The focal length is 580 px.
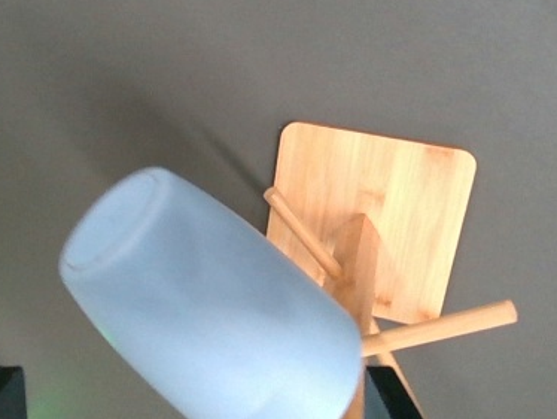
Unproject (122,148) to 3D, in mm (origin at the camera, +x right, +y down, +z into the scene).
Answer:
(-148, -58, 533)

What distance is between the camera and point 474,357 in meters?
0.532

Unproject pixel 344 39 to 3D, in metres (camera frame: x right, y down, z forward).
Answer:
(0.054, -0.140, 0.475)

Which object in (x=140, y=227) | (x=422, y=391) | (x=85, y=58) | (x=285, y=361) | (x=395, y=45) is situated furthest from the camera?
(x=422, y=391)

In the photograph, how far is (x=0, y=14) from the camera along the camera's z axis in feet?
1.697

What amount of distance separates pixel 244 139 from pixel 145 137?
0.095 metres

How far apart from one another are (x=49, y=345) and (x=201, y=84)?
331 mm

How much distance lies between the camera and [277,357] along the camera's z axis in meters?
0.204

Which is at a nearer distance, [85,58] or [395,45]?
[395,45]

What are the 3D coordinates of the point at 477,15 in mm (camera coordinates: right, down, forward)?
(153, -150, 455)

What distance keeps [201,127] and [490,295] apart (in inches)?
11.40

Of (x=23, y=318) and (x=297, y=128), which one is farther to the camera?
(x=23, y=318)

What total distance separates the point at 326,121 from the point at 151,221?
0.333 meters

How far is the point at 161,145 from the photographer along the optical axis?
0.526 meters

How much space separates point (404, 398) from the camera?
0.135 m

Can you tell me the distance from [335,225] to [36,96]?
1.015 ft

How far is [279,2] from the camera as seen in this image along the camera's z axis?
47.5 centimetres

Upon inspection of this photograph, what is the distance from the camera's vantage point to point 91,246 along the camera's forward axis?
7.44 inches

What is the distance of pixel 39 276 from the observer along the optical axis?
58.7 cm

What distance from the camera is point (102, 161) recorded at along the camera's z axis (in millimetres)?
540

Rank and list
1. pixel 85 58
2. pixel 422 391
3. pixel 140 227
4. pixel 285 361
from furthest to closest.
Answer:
1. pixel 422 391
2. pixel 85 58
3. pixel 285 361
4. pixel 140 227

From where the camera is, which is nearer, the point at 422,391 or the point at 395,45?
the point at 395,45

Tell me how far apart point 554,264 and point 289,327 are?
0.366 meters
